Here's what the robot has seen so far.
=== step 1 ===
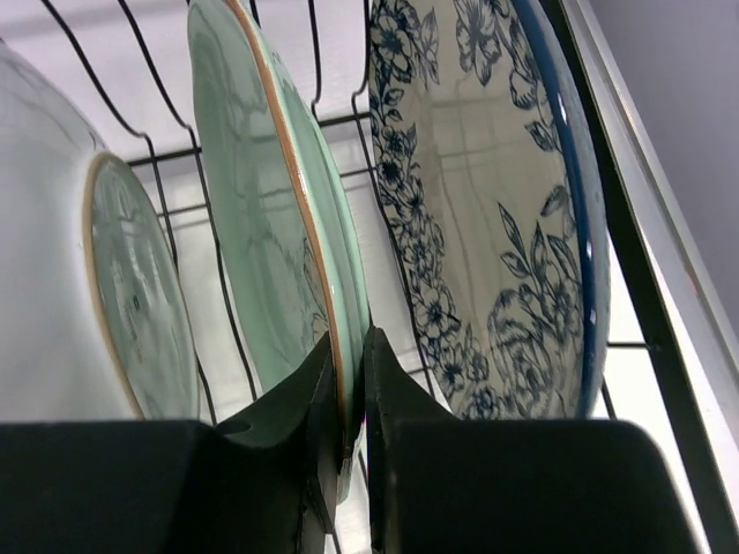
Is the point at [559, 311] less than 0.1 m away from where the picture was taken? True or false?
False
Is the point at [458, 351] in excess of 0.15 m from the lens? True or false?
True
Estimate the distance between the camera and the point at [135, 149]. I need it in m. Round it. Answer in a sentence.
The distance between the lens and the point at [135, 149] is 0.29 m.
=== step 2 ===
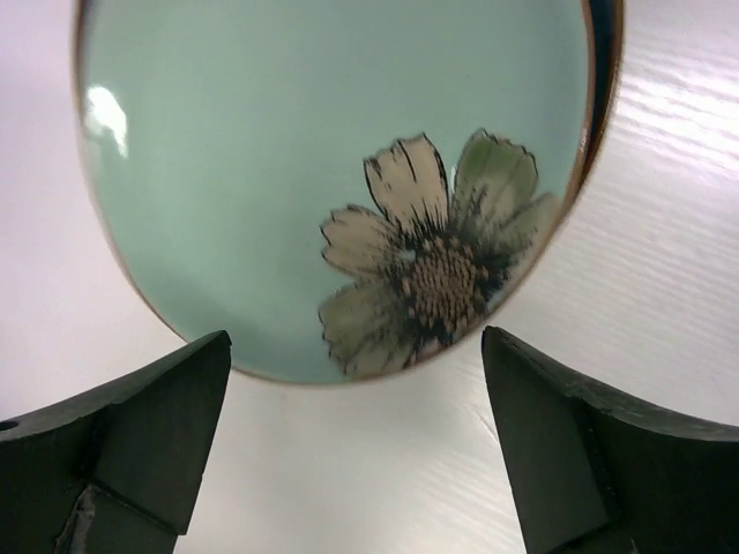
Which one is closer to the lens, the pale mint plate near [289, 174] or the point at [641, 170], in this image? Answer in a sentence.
When the pale mint plate near [289, 174] and the point at [641, 170] are compared by distance to the camera, the closer is the point at [641, 170].
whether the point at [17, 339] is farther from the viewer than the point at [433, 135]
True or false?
True
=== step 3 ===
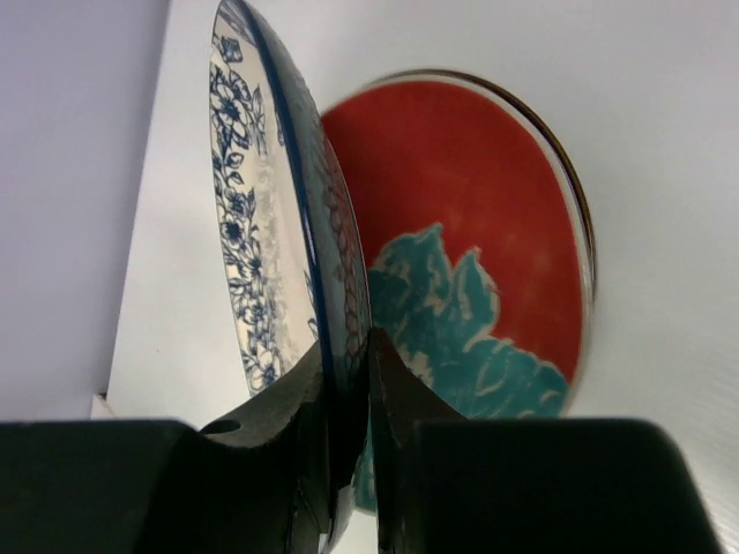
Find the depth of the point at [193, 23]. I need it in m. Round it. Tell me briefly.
The point at [193, 23] sits 0.45 m from the camera.
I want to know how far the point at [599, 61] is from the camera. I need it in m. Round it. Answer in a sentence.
Measured from the camera, the point at [599, 61] is 0.20 m away.
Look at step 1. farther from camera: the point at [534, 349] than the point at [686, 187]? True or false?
False
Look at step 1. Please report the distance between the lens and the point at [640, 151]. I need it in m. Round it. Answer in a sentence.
The distance from the camera to the point at [640, 151] is 0.35 m.
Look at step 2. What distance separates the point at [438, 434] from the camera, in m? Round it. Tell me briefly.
The scene depth at the point at [438, 434] is 0.20 m.
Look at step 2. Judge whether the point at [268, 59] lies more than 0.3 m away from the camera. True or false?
False
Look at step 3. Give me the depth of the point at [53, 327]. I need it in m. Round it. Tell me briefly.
The point at [53, 327] sits 0.54 m from the camera.
